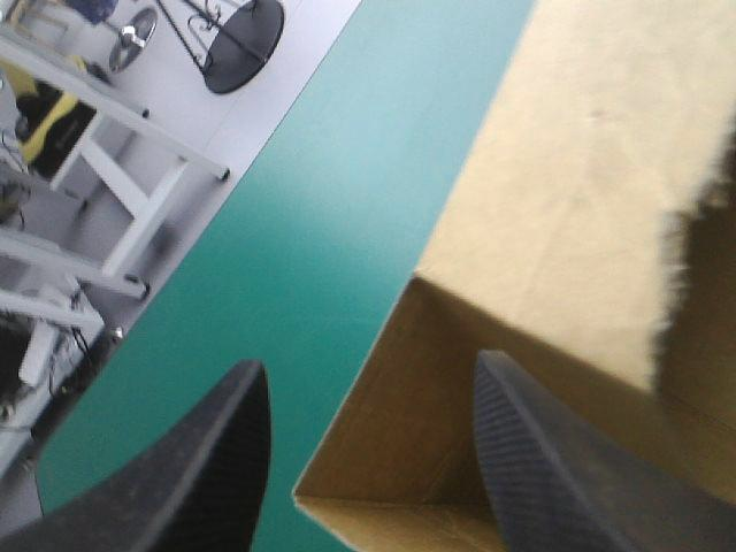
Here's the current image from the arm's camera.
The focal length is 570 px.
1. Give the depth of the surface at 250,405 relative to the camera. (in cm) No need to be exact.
Close to 10cm.
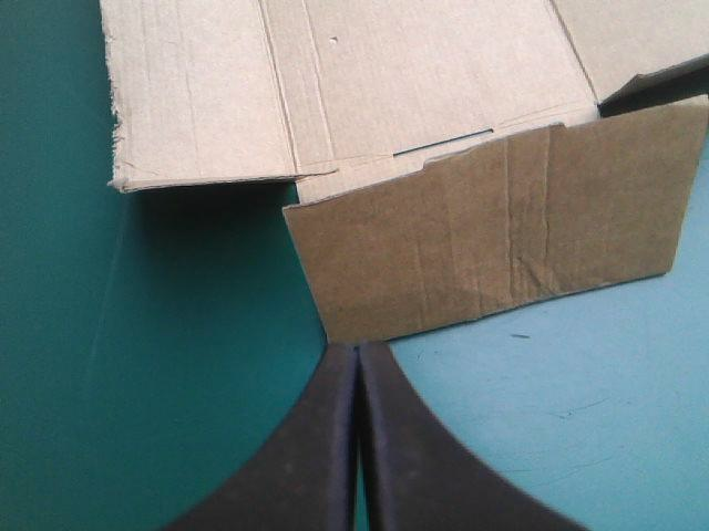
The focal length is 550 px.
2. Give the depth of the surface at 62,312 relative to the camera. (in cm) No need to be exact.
Close to 30cm.
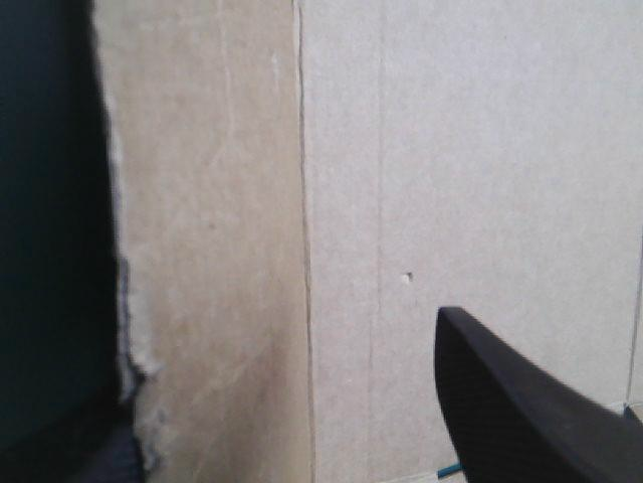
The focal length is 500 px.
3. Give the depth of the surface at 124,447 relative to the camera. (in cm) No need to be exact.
Close to 7cm.
